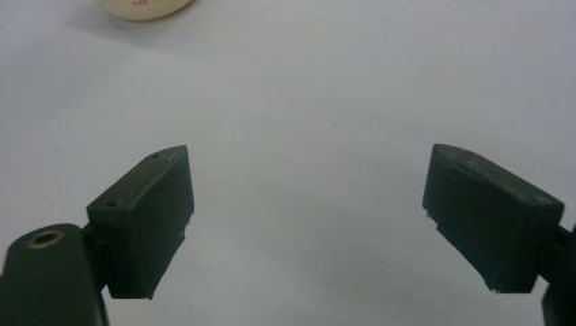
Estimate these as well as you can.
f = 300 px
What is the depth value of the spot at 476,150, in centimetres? 17.0
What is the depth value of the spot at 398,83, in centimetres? 20.1
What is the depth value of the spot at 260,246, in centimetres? 15.3
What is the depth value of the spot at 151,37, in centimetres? 25.0
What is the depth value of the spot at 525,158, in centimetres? 16.5
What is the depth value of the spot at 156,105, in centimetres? 20.9
